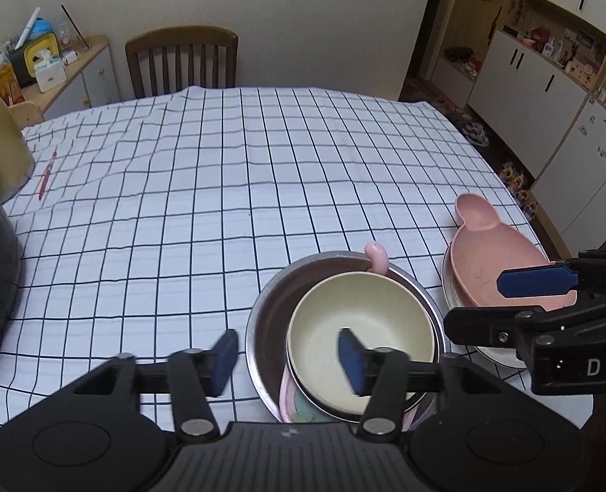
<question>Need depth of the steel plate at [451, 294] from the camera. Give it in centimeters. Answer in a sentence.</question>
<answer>The steel plate at [451, 294] appears at a camera distance of 34.8 cm.</answer>
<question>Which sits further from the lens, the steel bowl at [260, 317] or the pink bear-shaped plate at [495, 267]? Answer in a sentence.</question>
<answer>Looking at the pink bear-shaped plate at [495, 267] and the steel bowl at [260, 317], the one further back is the pink bear-shaped plate.</answer>
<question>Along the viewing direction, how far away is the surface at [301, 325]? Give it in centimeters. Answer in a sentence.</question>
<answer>The estimated depth of the surface at [301, 325] from the camera is 26.9 cm.</answer>
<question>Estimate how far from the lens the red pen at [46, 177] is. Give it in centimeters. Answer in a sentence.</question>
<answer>Looking through the camera, the red pen at [46, 177] is about 42.6 cm away.</answer>
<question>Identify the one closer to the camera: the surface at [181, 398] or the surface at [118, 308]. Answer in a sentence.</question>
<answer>Of the surface at [118, 308] and the surface at [181, 398], the one nearer the lens is the surface at [181, 398].</answer>
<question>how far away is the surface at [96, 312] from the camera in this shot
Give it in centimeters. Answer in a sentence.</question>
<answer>The camera is separated from the surface at [96, 312] by 30.8 cm.</answer>
